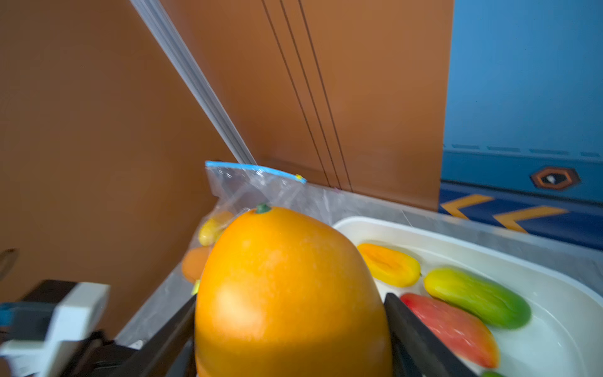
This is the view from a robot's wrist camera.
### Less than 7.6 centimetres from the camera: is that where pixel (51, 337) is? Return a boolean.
False

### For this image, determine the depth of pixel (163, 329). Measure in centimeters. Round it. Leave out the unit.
7

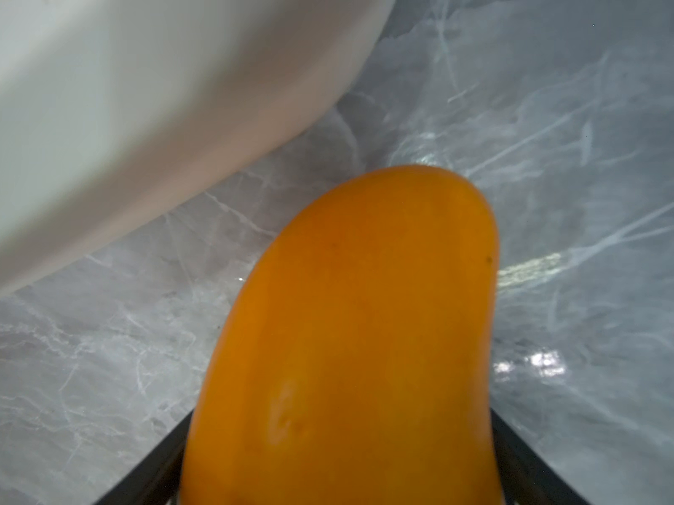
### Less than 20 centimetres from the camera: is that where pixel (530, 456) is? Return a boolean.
True

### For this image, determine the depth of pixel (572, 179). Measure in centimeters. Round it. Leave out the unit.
8

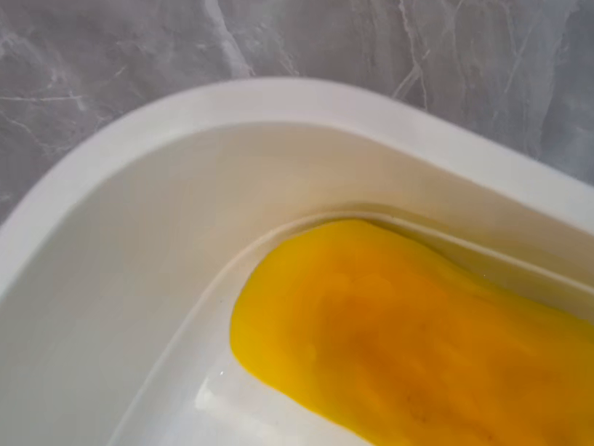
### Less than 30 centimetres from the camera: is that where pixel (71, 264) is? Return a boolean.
True

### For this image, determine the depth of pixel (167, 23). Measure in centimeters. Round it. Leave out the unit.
20

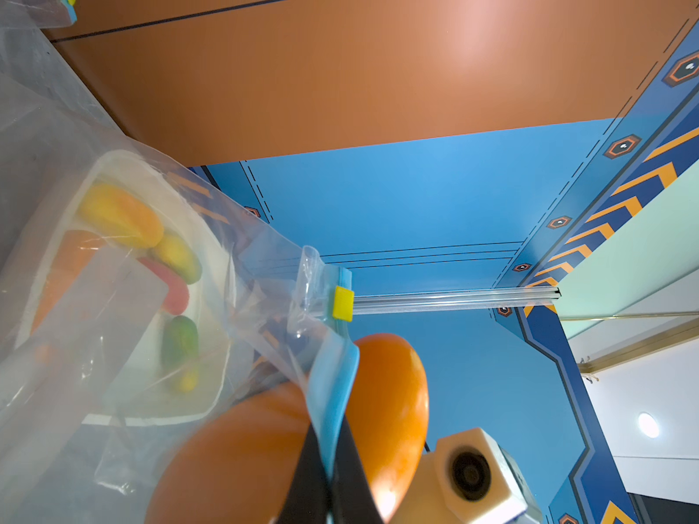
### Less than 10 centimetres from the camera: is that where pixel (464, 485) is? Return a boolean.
False

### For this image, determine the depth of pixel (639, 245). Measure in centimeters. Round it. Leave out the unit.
92

